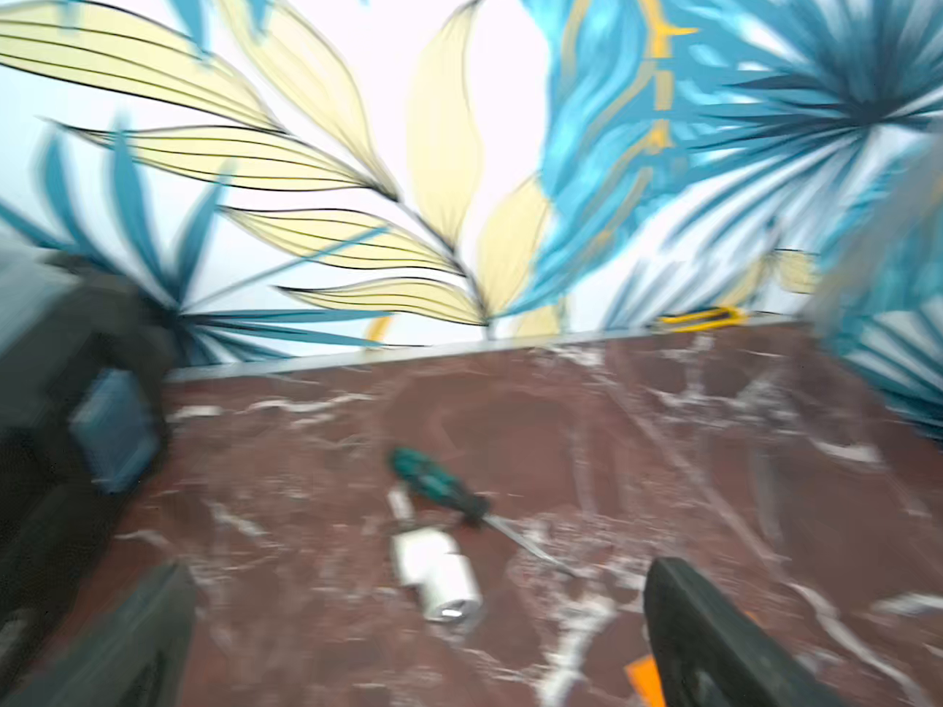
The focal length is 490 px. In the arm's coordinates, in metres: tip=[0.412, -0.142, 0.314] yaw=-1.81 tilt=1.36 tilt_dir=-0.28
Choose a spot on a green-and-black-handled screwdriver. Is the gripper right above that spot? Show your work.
Green-and-black-handled screwdriver: pixel (420, 472)
Spot straight below the gripper: below the image
Gap right in the image ≈ 0.051 m
Gap up in the image ≈ 0.204 m
Image right, in the arm's axes = (cos(yaw), sin(yaw)) = (cos(-1.81), sin(-1.81)) = (-0.237, -0.972)
Image up, in the arm's axes = (-sin(yaw), cos(yaw)) = (0.972, -0.237)
Move = gap right × image right + gap up × image up = 0.051 × (-0.237, -0.972) + 0.204 × (0.972, -0.237) = (0.186, -0.098) m
New position = tip + move = (0.412, -0.142) + (0.186, -0.098) = (0.598, -0.240) m
Length of the move = √(0.186² + (-0.098)²) = 0.210 m
Lined up (within 0.02 m)? 0.210 ≥ 0.02, so no
